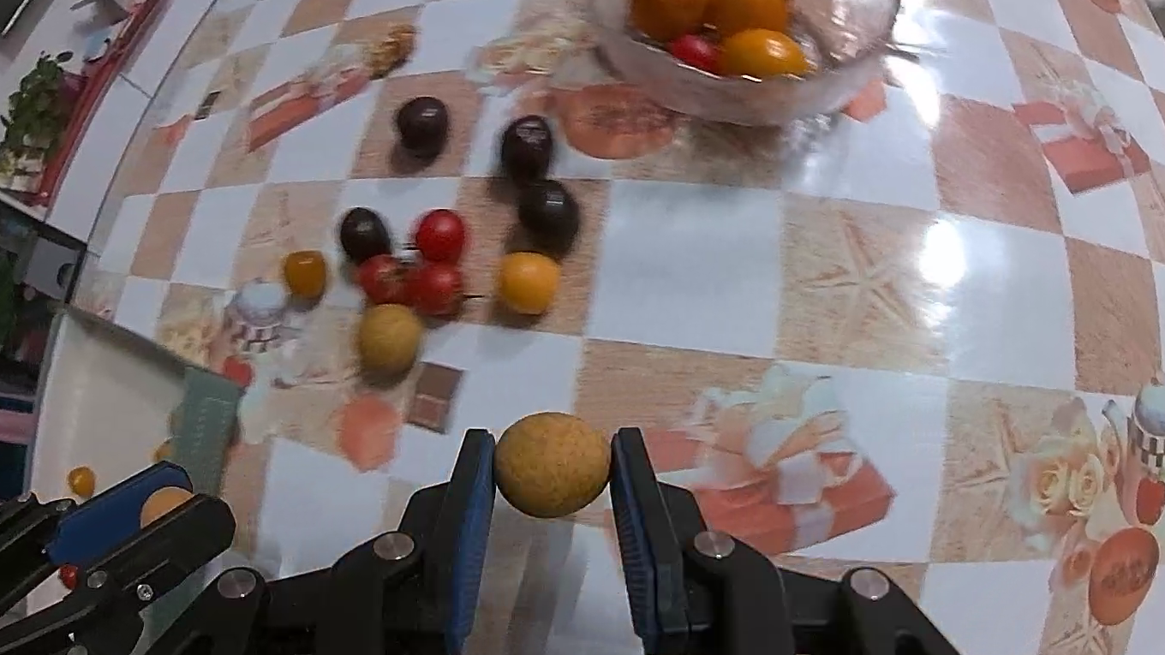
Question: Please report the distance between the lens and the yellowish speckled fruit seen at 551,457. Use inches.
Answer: The yellowish speckled fruit seen at 551,457 appears at a camera distance of 4.3 in.

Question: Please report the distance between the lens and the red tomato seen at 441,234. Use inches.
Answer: The red tomato seen at 441,234 appears at a camera distance of 7.7 in.

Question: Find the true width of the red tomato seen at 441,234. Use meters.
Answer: The real width of the red tomato seen at 441,234 is roughly 0.020 m.

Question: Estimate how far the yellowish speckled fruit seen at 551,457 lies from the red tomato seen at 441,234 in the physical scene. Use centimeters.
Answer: The red tomato seen at 441,234 and the yellowish speckled fruit seen at 551,457 are 11.3 cm apart.

